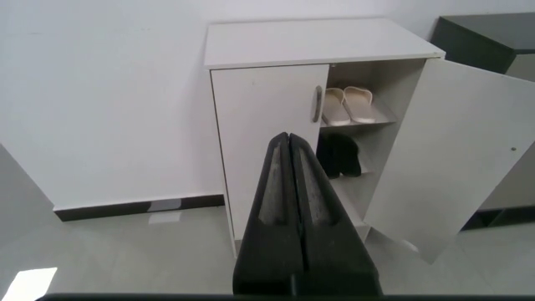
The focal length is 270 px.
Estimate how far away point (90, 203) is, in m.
1.160
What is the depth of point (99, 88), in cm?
84.1
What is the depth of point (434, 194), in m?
0.784
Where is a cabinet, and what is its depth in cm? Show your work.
Position in the image: (318, 42)
Edge pixels: (217, 120), (523, 152)
Span in the image = sqrt((523 - 217)^2 + (152 - 120)^2) = 308 px
Physical span ≈ 69.7 cm
Depth = focal length * physical span / span in the image = 270 * 69.7 / 308 = 61.1 cm
